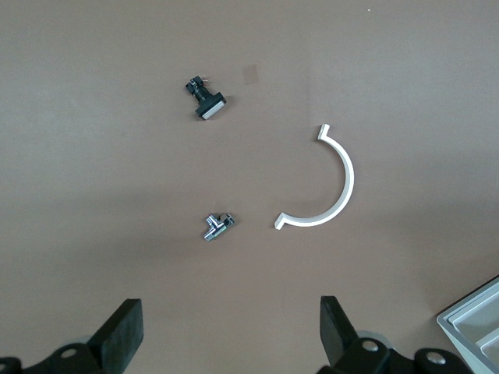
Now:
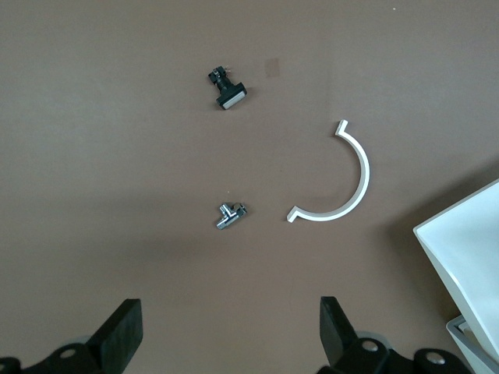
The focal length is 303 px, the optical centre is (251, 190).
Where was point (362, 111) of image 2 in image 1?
[343, 113]
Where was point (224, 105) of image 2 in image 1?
[204, 116]
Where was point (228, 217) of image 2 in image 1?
[216, 228]
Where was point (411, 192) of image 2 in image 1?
[395, 192]
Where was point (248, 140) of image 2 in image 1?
[230, 149]
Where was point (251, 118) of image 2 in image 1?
[232, 127]
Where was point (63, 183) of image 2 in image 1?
[42, 204]
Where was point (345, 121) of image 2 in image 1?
[327, 125]
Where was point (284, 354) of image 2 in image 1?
[281, 359]
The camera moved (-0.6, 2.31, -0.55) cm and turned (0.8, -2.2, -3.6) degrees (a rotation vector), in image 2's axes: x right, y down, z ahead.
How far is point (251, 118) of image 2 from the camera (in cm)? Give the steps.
In image 1: (232, 127)
Lens distortion: small
With the camera's turn undone = (232, 127) rotated by (-0.8, 2.2, 3.6) degrees = (248, 131)
Shift in y = 131 − 118 = 13 px
Pixels from centre = 131 − 190 = -59 px
Depth = (focal length × move down − pixels from centre × move ahead) / shift = (303 × 2.31 − (-59) × (-0.55)) / 13 = (699.93 − 32.45) / 13 = 667.48 / 13 = 51.3 cm
